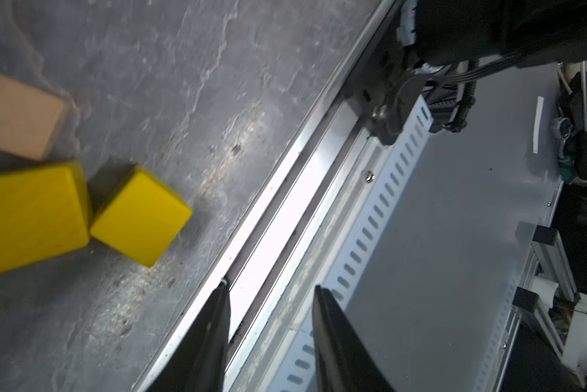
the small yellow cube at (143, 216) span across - 3 centimetres.
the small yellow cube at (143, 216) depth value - 11 centimetres.
